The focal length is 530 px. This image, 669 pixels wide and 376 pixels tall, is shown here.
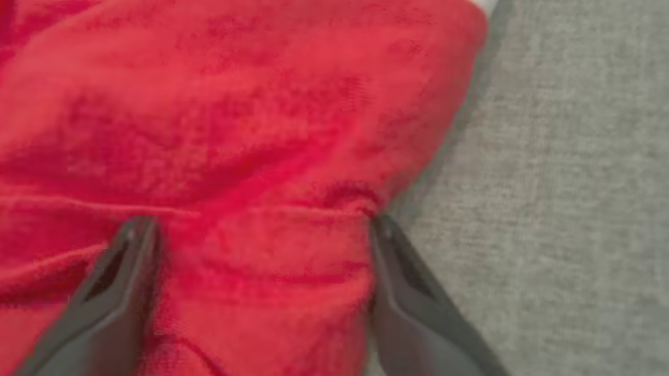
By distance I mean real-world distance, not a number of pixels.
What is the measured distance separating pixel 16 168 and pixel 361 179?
6.5cm

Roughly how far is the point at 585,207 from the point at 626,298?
0.051ft

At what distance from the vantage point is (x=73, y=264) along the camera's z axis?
92 millimetres

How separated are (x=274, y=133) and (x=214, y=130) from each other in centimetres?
1.1

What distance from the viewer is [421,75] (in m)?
0.10

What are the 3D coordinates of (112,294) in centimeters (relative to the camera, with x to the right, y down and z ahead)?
(-3.5, 1.7, 8.0)

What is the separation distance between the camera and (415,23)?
9.8cm

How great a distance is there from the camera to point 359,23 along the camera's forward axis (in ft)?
0.32

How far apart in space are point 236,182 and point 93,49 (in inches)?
1.61

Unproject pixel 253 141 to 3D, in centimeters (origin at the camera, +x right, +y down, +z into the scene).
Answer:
(-1.5, -0.9, 9.6)

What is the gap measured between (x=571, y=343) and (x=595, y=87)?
4.7 cm

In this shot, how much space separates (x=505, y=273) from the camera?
90mm

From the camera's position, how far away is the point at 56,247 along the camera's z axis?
0.304ft

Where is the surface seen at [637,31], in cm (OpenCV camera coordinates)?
(5.6, -2.9, 10.9)

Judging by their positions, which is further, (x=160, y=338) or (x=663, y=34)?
(x=663, y=34)

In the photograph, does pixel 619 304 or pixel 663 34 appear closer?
pixel 619 304

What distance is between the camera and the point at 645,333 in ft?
0.27

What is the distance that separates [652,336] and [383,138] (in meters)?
0.05

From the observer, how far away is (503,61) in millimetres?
112

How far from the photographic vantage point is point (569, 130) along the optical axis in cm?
10.1
